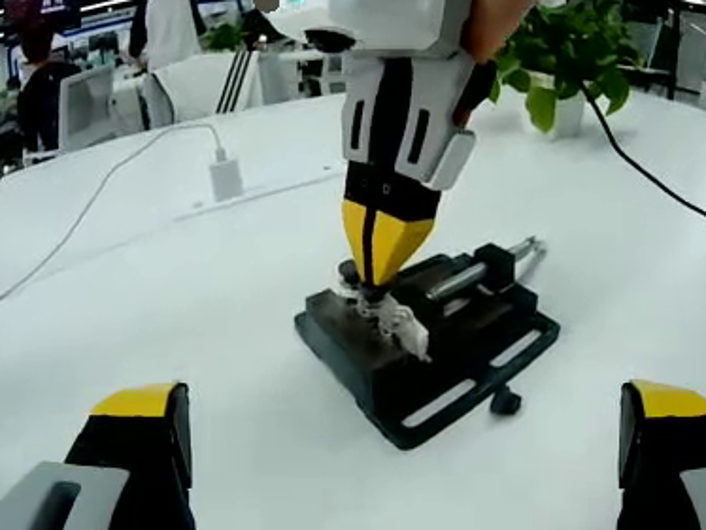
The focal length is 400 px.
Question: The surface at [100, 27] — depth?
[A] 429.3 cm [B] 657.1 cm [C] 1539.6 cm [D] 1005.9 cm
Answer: A

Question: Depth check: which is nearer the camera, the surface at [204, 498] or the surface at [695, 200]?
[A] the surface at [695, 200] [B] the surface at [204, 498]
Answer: B

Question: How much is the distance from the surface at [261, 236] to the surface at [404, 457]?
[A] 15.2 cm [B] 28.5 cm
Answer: B

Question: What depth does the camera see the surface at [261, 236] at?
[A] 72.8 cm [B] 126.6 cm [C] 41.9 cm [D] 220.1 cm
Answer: C

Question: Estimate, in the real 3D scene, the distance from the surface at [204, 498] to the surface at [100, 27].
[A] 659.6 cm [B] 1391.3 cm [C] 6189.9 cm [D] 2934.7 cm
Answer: A

